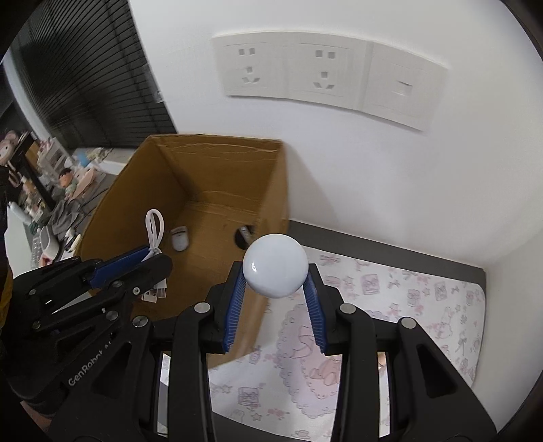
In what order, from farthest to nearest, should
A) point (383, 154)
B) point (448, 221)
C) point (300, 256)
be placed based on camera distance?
point (448, 221) > point (383, 154) > point (300, 256)

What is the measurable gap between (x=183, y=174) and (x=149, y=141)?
113mm

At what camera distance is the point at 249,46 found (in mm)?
171

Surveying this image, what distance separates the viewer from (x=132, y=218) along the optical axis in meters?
0.337

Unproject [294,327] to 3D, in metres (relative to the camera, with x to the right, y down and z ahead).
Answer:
(0.040, 0.210, 0.347)

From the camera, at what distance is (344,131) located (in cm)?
23.6

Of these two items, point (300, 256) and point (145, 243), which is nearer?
point (300, 256)

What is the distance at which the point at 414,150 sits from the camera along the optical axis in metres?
0.212

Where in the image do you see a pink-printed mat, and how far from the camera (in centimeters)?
(421, 299), 33.6 centimeters

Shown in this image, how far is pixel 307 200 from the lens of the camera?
1.273ft

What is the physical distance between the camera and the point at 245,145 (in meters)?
0.307

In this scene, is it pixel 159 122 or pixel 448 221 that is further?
pixel 159 122

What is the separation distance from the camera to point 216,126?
30.1cm

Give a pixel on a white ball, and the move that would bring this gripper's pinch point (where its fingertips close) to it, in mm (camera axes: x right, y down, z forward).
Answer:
[276,266], offset (0, -11, -27)

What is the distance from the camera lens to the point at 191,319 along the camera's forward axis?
0.069m

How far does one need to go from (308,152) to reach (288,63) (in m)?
0.134

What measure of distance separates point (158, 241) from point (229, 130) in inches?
8.28

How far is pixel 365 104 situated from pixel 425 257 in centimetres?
38.8

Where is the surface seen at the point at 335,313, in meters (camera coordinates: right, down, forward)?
(0.025, 0.040, 0.076)
